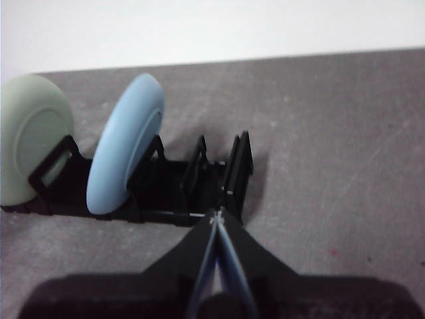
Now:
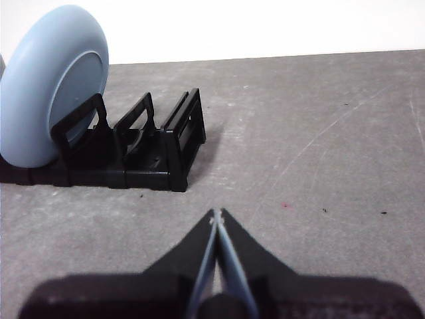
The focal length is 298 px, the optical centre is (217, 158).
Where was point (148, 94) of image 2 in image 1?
[201, 137]
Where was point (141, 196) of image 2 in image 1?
hidden
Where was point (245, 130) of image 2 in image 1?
[290, 158]
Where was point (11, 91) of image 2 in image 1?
[100, 171]
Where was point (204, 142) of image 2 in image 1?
[252, 173]
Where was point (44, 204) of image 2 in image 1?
[124, 241]
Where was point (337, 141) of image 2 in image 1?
[381, 175]
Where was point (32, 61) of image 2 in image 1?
[115, 144]
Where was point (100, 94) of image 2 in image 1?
[158, 135]
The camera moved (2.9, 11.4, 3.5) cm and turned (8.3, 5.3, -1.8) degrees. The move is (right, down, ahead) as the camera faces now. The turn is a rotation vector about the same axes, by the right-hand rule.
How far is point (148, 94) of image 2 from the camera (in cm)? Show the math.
In image 1: (201, 137)
Lens distortion: small
Without the rotation = (201, 137) rotated by (-8.3, -5.3, 1.8) degrees = (173, 179)
Parallax in y = 179 − 94 = 85 px
Pixels from centre = 179 − 158 = 21 px
Depth = (focal length × move down − pixels from centre × move ahead) / parallax = (298 × 11.4 − 21 × 3.5) / 85 = (3397.2 − 73.5) / 85 = 3323.7 / 85 = 39.1 cm
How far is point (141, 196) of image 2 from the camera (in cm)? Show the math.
In image 1: hidden, so can't triangulate
Depth ≈ 34.0 cm
